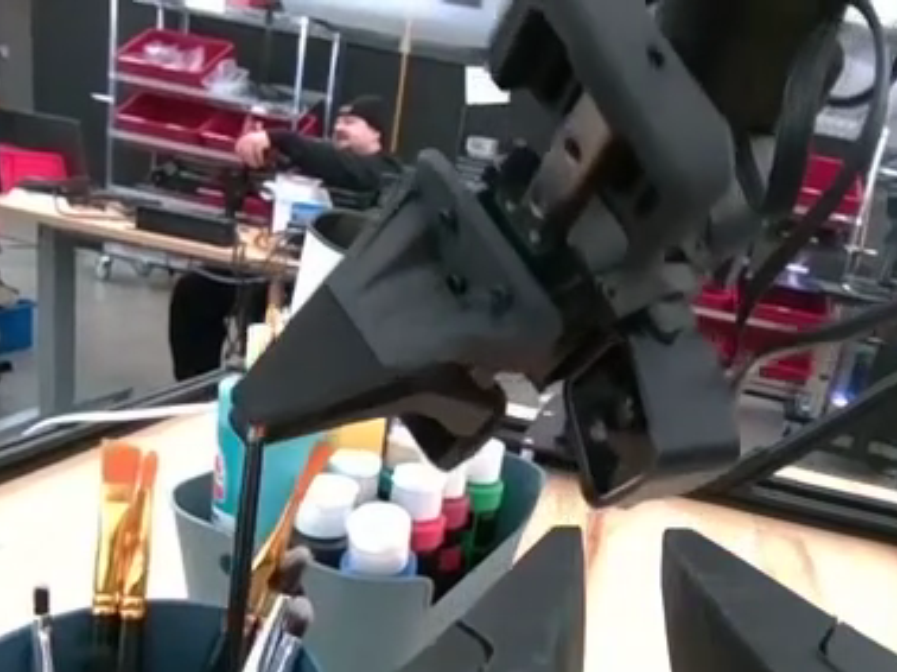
Is 12 cm more than the distance from the fingertips to the paintbrush at x=119, y=454?
(A) No (B) Yes
A
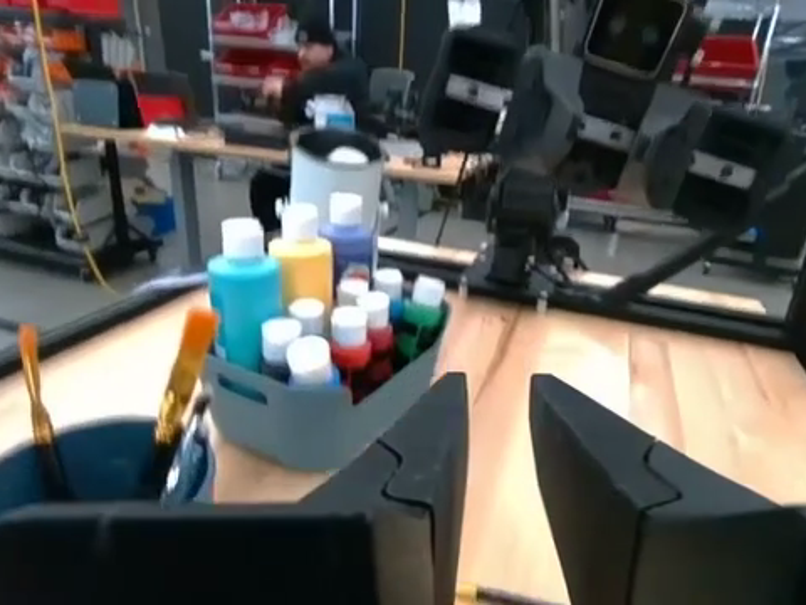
Is 10 cm more than the distance from the fingertips to the paintbrush at x=52, y=476?
(A) No (B) Yes
A
